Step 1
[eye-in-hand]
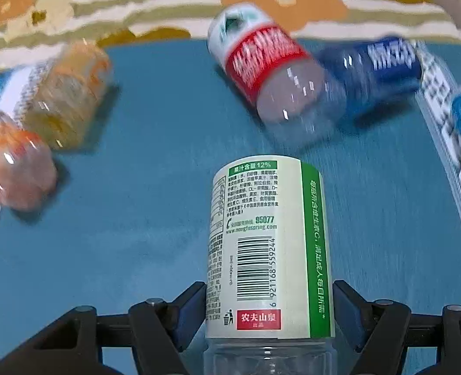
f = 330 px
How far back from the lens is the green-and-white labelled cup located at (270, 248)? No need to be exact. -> The depth of the green-and-white labelled cup located at (270, 248) is 125 millimeters.
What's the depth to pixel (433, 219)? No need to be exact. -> From the lens, pixel (433, 219) is about 217 millimeters away.
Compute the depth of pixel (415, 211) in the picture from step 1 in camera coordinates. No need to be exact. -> Seen from the camera, pixel (415, 211) in the picture from step 1 lies at a depth of 221 millimeters.
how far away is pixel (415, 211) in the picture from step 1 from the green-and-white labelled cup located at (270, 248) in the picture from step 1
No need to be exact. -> The segment joining the green-and-white labelled cup located at (270, 248) in the picture from step 1 and pixel (415, 211) in the picture from step 1 has a length of 159 millimeters.
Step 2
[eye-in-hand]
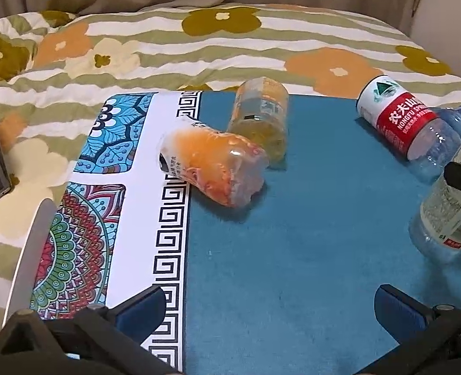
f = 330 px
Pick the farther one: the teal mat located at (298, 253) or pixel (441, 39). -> In this photo, of the teal mat located at (298, 253) and pixel (441, 39), the more distant one is pixel (441, 39).
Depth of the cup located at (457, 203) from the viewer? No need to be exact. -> The cup located at (457, 203) sits 204 millimeters from the camera.
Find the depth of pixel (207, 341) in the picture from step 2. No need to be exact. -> The scene depth at pixel (207, 341) in the picture from step 2 is 213 millimeters.
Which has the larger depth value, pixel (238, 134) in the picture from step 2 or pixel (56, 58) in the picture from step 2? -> Of pixel (238, 134) in the picture from step 2 and pixel (56, 58) in the picture from step 2, the one with the larger depth is pixel (56, 58) in the picture from step 2.
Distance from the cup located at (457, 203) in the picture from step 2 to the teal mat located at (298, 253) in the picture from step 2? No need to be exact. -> A straight line from the teal mat located at (298, 253) in the picture from step 2 to the cup located at (457, 203) in the picture from step 2 would be 137 millimeters long.
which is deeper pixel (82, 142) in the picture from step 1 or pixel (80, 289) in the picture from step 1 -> Comparing pixel (80, 289) in the picture from step 1 and pixel (82, 142) in the picture from step 1, the more distant object is pixel (82, 142) in the picture from step 1.
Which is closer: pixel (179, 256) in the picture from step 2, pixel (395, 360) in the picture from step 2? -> Looking at pixel (179, 256) in the picture from step 2 and pixel (395, 360) in the picture from step 2, the camera sits closer to pixel (395, 360) in the picture from step 2.
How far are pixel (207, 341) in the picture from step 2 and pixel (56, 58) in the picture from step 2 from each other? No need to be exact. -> Straight-line distance, pixel (207, 341) in the picture from step 2 to pixel (56, 58) in the picture from step 2: 1063 millimeters.
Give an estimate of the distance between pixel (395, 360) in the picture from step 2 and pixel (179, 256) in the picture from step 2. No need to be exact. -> The 3D distance between pixel (395, 360) in the picture from step 2 and pixel (179, 256) in the picture from step 2 comes to 214 millimeters.
